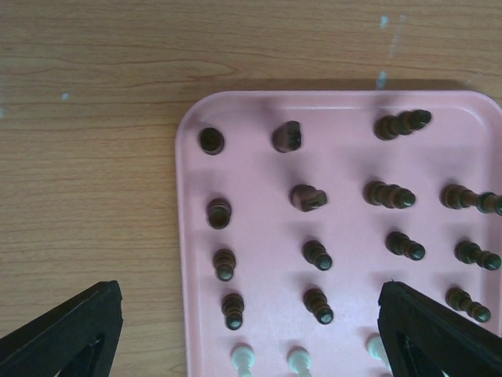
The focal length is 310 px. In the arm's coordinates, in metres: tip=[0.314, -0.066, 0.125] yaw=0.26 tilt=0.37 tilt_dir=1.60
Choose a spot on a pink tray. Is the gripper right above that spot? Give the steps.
Pink tray: pixel (457, 148)
Going straight down, the gripper lands at: (235, 230)
Gap right in the image ~ 0.155 m
Gap up in the image ~ 0.055 m
Image right, in the arm's axes = (cos(yaw), sin(yaw)) = (cos(0.26), sin(0.26)) = (0.966, 0.257)
Image up, in the arm's axes = (-sin(yaw), cos(yaw)) = (-0.257, 0.966)
Move = gap right * image right + gap up * image up = 0.155 * (0.966, 0.257) + 0.055 * (-0.257, 0.966) = (0.136, 0.093) m
New position = tip + move = (0.314, -0.066) + (0.136, 0.093) = (0.450, 0.027) m
Length of the move = sqrt(0.136**2 + 0.093**2) = 0.165 m
Lined up (within 0.02 m)? 0.165 >= 0.02, so no
